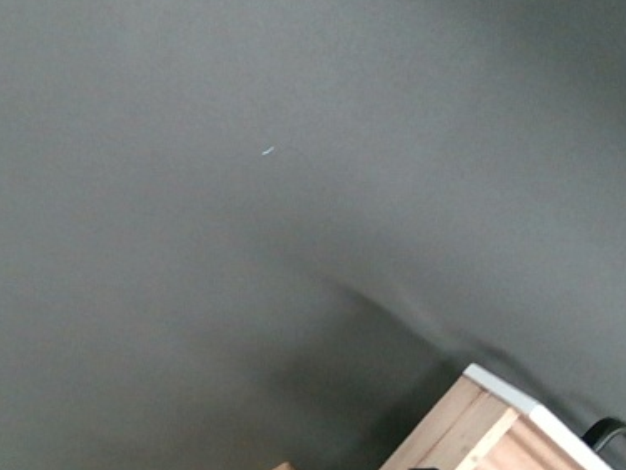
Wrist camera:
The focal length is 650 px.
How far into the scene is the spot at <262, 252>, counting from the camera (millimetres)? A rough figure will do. 477 mm
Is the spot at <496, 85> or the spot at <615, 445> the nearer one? the spot at <496, 85>
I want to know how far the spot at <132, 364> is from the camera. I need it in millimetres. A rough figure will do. 502 mm
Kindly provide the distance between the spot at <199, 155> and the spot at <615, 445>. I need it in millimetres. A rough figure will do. 394 mm
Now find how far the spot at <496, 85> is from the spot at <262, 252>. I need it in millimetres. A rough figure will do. 197 mm
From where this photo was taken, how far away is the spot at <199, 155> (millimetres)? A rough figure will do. 458 mm
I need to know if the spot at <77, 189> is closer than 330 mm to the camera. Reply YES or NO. NO
